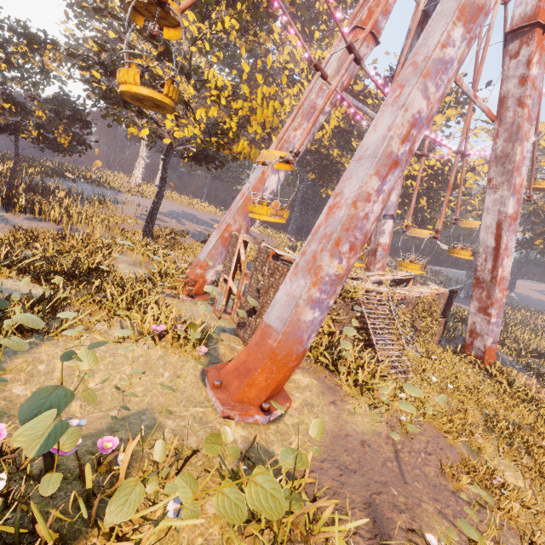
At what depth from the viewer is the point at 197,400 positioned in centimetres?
723

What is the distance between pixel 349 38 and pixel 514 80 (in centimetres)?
772

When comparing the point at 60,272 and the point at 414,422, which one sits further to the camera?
the point at 60,272

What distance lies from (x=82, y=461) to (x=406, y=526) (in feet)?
19.3

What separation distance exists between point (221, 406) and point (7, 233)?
16192mm

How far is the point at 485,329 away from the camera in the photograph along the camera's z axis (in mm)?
14852

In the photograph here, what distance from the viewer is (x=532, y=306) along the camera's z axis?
58.9 meters

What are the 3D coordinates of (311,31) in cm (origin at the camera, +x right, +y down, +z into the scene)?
(554, -3440, 3897)

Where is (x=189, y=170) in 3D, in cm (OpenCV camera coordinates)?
(-2188, -2682, 7181)

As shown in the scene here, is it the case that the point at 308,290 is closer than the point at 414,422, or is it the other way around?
the point at 308,290

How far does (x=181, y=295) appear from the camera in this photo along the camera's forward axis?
1302 centimetres

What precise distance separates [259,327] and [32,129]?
22.6 meters

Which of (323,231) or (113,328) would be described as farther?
(113,328)

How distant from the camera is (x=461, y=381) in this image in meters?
12.4

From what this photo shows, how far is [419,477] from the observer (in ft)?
22.3

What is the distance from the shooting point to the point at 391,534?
4.83 metres

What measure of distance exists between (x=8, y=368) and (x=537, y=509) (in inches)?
542

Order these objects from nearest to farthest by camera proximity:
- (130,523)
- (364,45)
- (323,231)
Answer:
(130,523) → (323,231) → (364,45)

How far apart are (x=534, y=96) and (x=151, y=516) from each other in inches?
744

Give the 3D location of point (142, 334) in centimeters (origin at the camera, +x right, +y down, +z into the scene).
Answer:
(-407, 193, 854)

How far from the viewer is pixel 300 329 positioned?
768 centimetres

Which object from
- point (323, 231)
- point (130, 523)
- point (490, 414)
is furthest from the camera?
point (490, 414)

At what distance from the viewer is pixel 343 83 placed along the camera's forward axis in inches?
558
